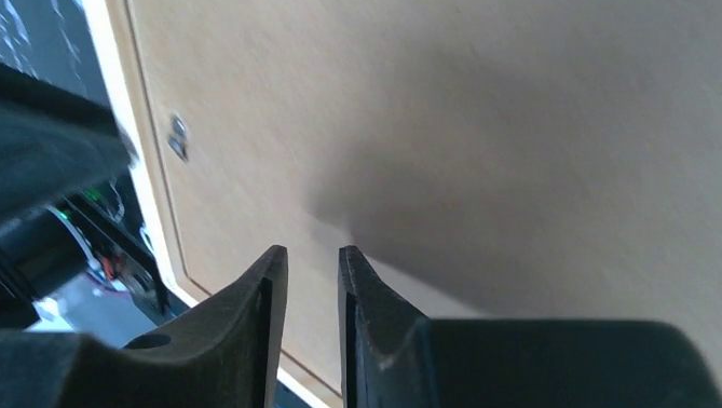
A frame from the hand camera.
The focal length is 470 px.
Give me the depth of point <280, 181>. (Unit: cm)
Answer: 16.2 cm.
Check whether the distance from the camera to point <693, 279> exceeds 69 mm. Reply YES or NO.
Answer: YES.
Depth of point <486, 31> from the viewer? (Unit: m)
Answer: 0.094 m.
